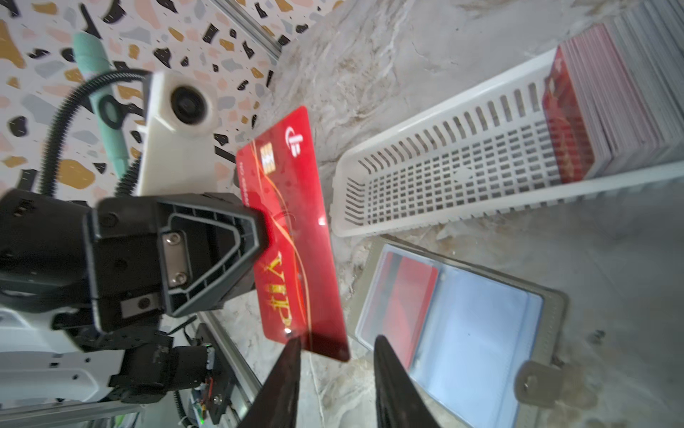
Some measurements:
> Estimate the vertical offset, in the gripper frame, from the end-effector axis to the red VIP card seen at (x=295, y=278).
2.3 cm up
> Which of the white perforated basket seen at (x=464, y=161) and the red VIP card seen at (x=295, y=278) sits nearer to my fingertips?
red VIP card
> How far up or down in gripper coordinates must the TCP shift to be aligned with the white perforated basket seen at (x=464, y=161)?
2.5 cm up
